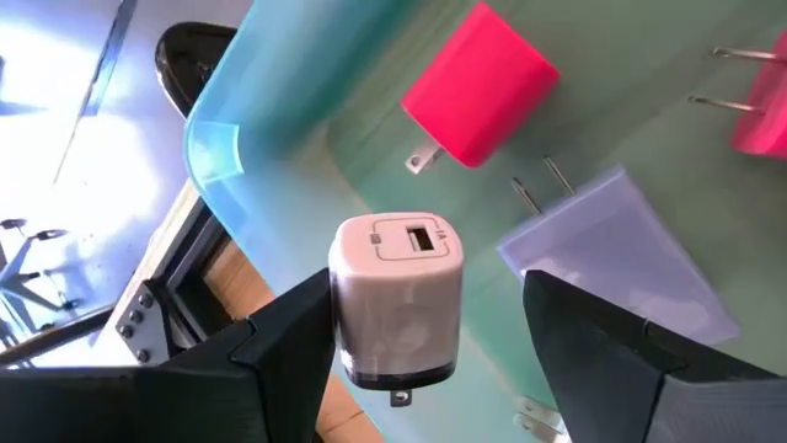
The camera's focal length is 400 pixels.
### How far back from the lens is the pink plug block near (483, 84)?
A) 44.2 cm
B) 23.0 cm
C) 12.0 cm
C) 12.0 cm

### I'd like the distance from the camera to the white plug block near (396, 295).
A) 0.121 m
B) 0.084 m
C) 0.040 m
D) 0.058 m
B) 0.084 m

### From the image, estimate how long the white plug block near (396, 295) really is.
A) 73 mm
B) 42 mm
B) 42 mm

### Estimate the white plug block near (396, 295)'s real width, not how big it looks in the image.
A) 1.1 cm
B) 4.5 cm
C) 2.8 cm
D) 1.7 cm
C) 2.8 cm

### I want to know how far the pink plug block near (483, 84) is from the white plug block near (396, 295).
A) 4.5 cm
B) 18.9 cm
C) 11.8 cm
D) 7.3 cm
D) 7.3 cm

